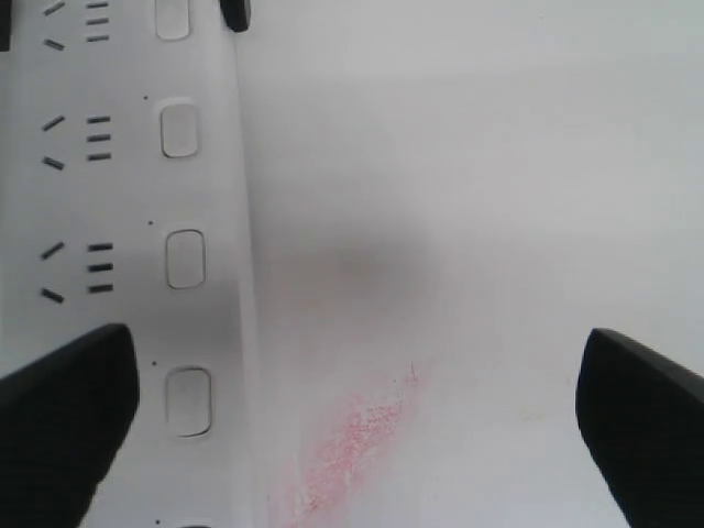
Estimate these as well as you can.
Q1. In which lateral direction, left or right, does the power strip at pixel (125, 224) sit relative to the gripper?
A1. left

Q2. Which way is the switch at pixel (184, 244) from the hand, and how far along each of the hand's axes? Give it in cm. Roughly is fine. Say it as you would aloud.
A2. five centimetres left, one centimetre up, five centimetres forward

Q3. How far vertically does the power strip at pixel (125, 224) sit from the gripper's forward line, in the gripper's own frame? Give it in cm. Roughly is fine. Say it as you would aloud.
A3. two centimetres up

